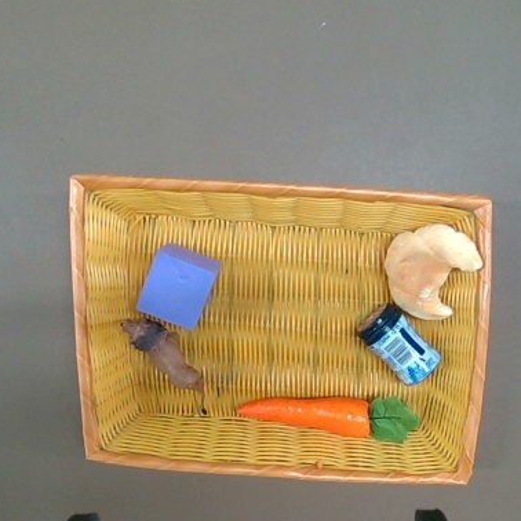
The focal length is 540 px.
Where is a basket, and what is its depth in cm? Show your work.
Position in the image: (299, 250)
Edge pixels: (75, 320), (486, 341)
Size in pixels = sqrt((486 - 75)**2 + (341 - 320)**2) = 412 px
True size ~ 39.4 cm
Depth = focal length * true size / size in pixels = 540 * 39.4 / 412 = 51.6 cm
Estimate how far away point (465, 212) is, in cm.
49.8
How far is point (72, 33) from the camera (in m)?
0.532
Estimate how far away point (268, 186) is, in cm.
48.5
